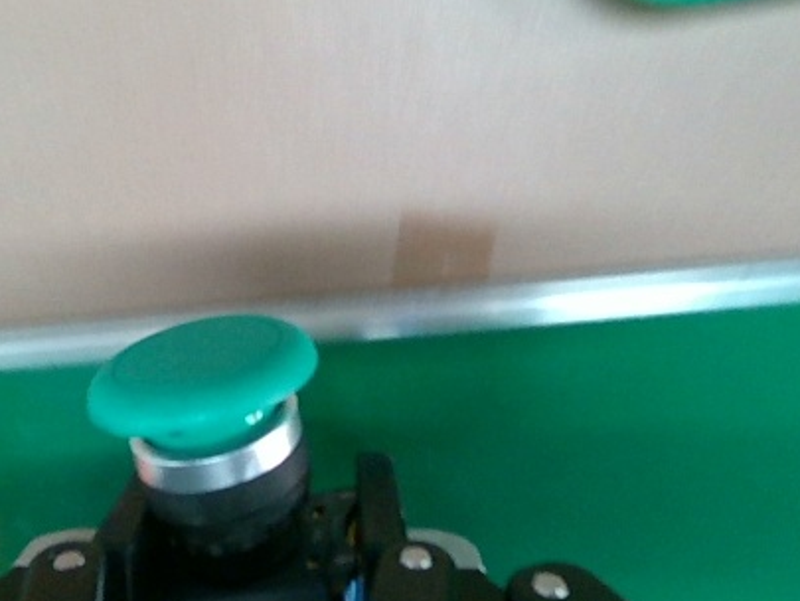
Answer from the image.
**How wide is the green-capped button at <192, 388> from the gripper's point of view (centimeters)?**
3.9 cm.

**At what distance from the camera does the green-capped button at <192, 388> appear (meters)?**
0.124 m.

